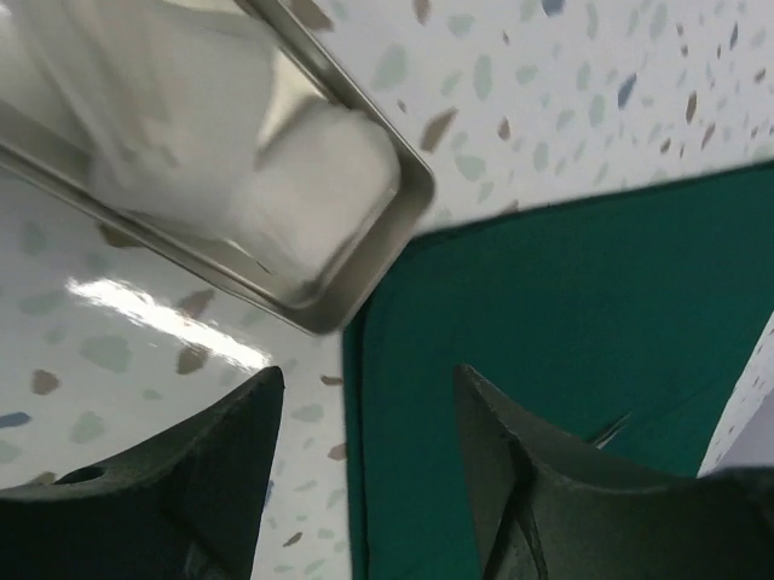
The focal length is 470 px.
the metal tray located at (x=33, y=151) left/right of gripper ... Left
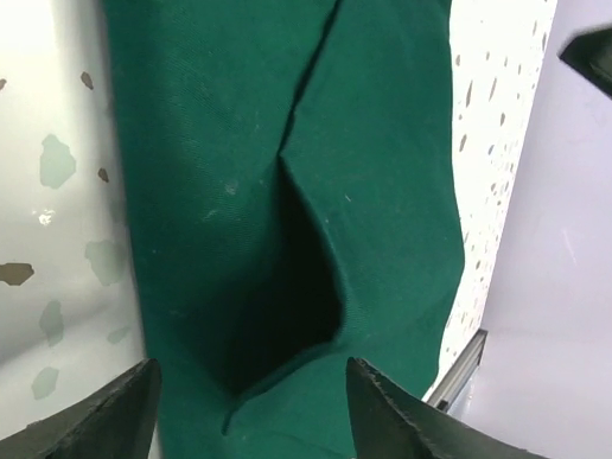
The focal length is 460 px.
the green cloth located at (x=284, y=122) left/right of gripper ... Right
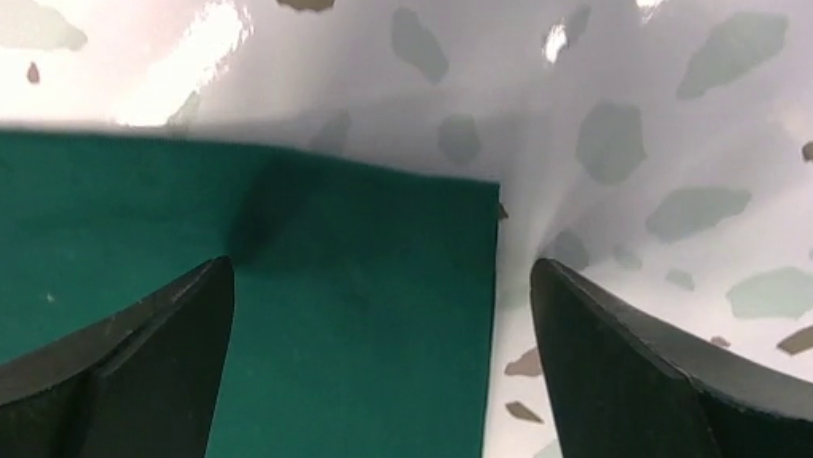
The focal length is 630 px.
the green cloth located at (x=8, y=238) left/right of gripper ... Left
